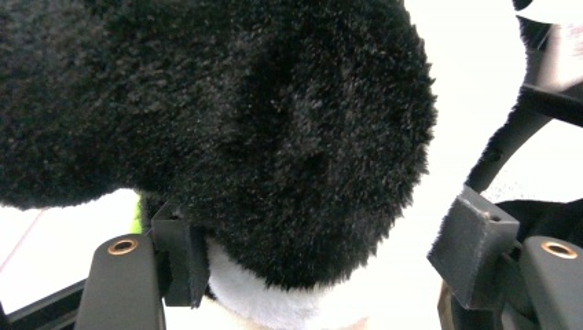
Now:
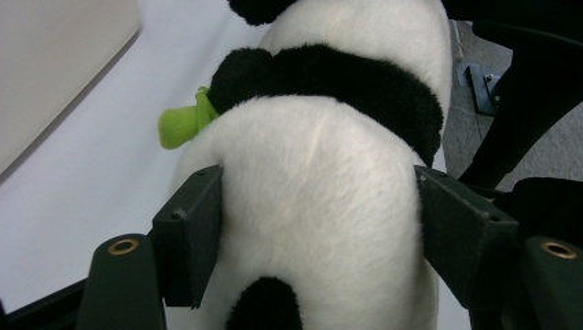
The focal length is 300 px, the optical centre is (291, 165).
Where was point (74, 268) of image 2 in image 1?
out of view
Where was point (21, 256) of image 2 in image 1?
out of view
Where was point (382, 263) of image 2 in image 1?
out of view
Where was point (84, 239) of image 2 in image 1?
out of view
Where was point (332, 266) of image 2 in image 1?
out of view
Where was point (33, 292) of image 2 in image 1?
out of view
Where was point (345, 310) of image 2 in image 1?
out of view
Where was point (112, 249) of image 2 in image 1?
on the gripper
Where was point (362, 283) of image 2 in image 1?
out of view
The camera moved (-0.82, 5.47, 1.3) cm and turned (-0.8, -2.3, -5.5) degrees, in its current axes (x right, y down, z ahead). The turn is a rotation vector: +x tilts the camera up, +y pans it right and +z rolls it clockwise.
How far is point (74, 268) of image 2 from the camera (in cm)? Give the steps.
In image 1: out of view, so can't triangulate
Depth ≈ 18.8 cm
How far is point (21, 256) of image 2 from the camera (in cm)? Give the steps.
In image 1: out of view, so can't triangulate
Depth ≈ 19.0 cm
